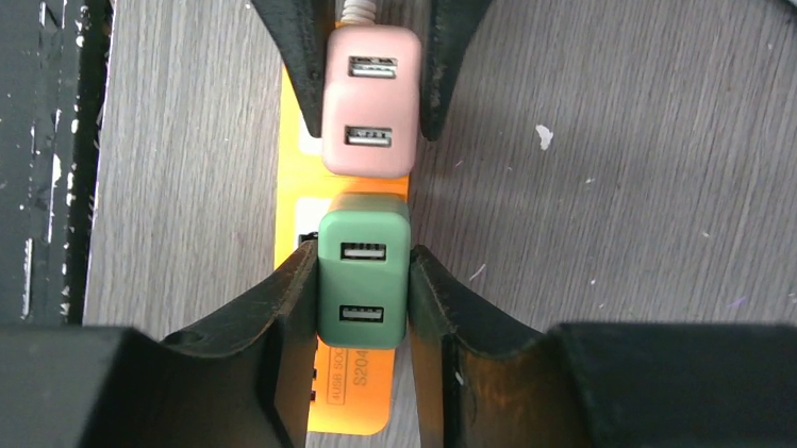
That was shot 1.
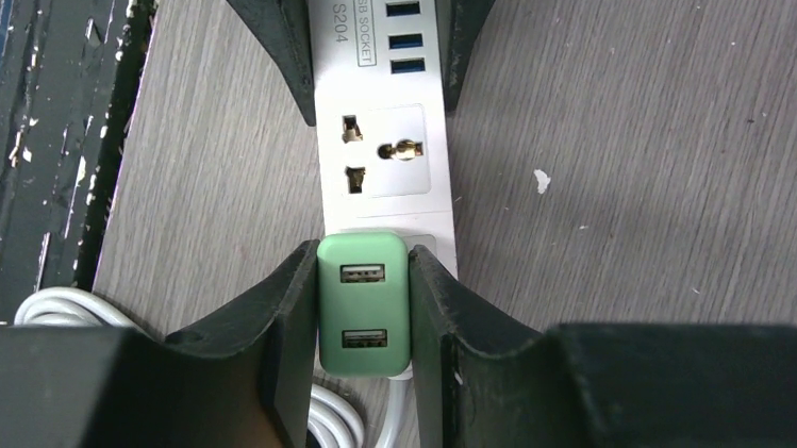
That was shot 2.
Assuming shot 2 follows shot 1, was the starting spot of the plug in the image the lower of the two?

no

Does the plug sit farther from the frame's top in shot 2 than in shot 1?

yes

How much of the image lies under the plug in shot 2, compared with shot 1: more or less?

less

